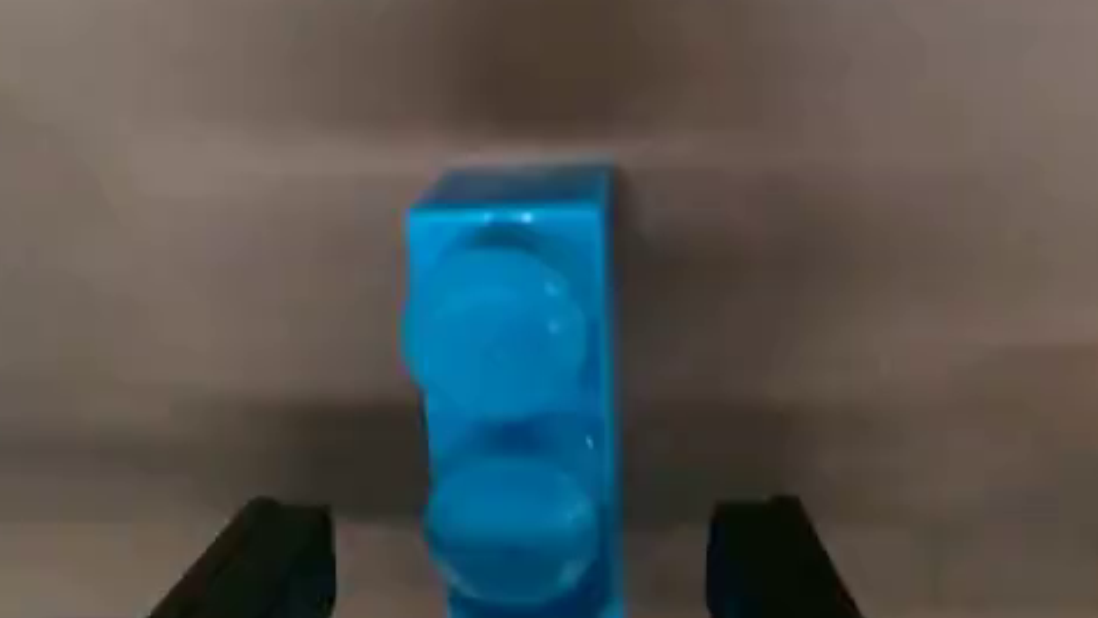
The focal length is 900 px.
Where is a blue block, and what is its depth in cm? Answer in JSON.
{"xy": [508, 325], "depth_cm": 12.4}
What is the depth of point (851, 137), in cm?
17.2
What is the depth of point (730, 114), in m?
0.171
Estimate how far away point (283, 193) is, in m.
0.179
